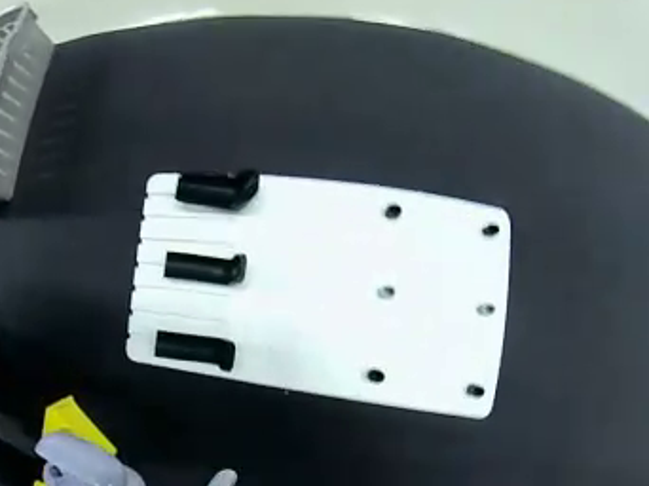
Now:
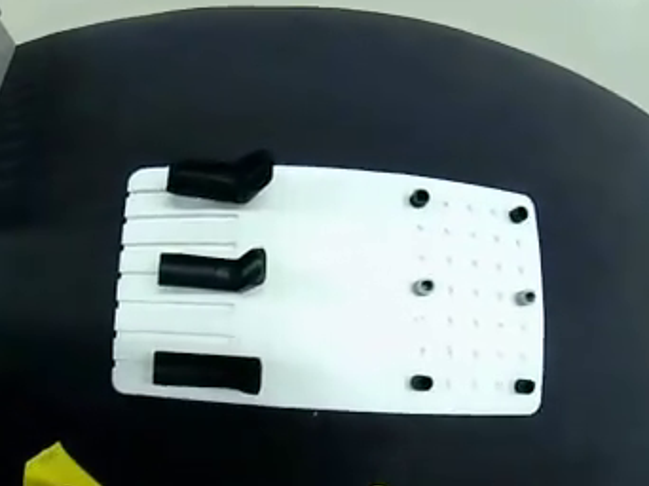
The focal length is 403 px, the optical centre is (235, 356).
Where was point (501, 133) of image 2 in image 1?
[490, 151]
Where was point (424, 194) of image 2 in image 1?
[396, 209]
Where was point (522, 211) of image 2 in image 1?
[494, 227]
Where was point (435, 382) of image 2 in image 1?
[387, 377]
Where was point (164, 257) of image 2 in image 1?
[169, 254]
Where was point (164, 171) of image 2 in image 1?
[175, 178]
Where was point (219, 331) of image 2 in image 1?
[210, 316]
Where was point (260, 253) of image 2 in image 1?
[242, 258]
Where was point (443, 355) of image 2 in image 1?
[398, 354]
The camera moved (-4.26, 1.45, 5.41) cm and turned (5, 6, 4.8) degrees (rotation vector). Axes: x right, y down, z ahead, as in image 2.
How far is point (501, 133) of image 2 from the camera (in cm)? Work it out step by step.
Match in image 1: (490, 151)
Lens distortion: too large to triangulate
Estimated depth: about 22.9 cm
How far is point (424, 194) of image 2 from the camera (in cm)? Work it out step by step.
Match in image 1: (396, 209)
Lens distortion: too large to triangulate
Estimated depth: about 22.5 cm
